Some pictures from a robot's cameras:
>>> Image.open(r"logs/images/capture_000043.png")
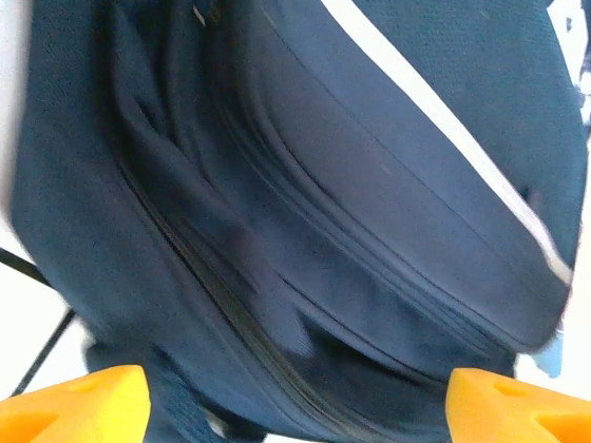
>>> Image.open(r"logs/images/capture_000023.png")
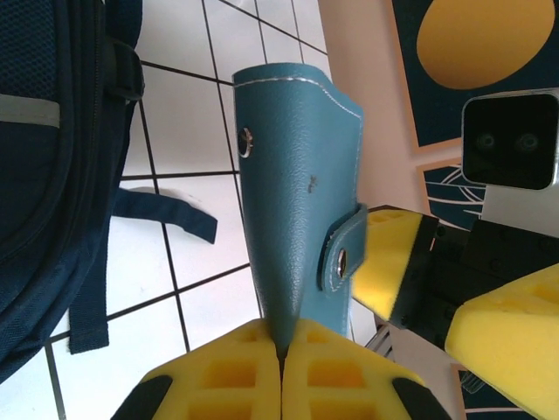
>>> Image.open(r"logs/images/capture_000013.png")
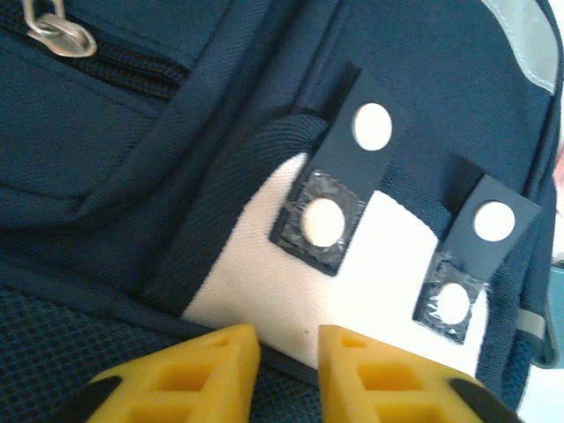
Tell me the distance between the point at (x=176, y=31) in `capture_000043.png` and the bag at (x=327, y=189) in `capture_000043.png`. around 2.7 inches
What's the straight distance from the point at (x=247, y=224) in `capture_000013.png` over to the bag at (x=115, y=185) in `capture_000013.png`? around 1.3 inches
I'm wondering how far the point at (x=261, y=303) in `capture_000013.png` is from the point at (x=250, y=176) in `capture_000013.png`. around 1.3 inches
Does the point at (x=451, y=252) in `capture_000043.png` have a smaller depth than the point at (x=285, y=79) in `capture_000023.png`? no
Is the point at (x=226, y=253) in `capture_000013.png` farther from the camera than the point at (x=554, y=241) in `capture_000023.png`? no
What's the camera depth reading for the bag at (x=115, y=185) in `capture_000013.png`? around 3.3 inches
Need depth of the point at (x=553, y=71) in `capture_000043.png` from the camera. around 8.4 inches
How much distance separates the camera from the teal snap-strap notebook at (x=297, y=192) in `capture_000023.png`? around 3.0 inches
